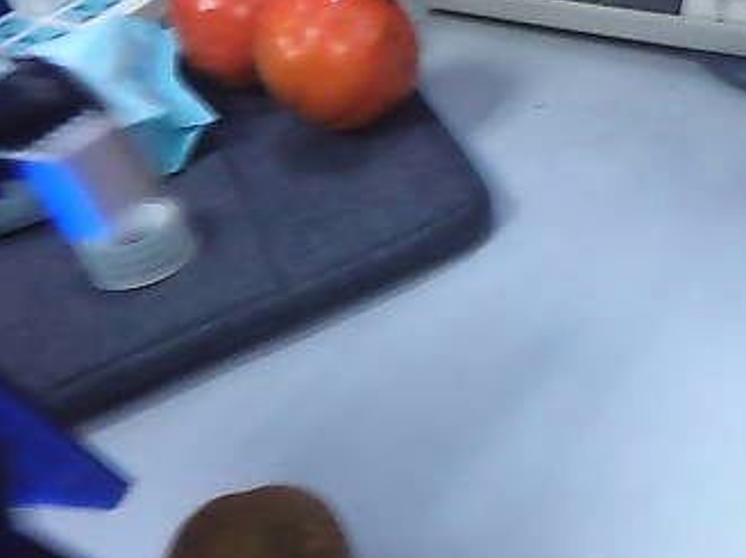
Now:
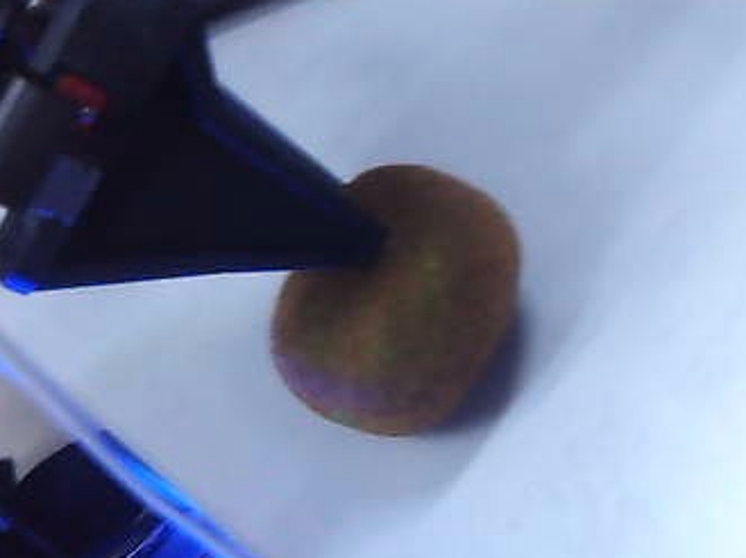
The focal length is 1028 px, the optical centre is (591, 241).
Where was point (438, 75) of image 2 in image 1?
[389, 424]
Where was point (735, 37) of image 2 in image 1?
[656, 381]
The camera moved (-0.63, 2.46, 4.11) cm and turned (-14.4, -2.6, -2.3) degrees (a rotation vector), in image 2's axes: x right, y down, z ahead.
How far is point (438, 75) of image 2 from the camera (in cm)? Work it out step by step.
Same point in image 1: (389, 424)
Lens distortion: small
Without the rotation = (389, 424) rotated by (14.4, 2.6, 2.3) degrees = (437, 156)
Parallax in y = 156 - 75 = 81 px
Pixels from centre = 156 - 241 = -85 px
Depth = (focal length · move down - pixels from centre · move ahead) / parallax = (1028 · 2.46 - (-85) · 4.11) / 81 = (2528.88 - (-349.35)) / 81 = 2878.23 / 81 = 35.5 cm
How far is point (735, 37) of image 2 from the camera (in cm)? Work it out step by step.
Same point in image 1: (656, 381)
Lens distortion: small
Without the rotation = (656, 381) rotated by (14.4, 2.6, 2.3) degrees = (703, 125)
Parallax in y = 125 - 37 = 88 px
Pixels from centre = 125 - 241 = -116 px
Depth = (focal length · move down - pixels from centre · move ahead) / parallax = (1028 · 2.46 - (-116) · 4.11) / 88 = (2528.88 - (-476.76)) / 88 = 3005.64 / 88 = 34.2 cm
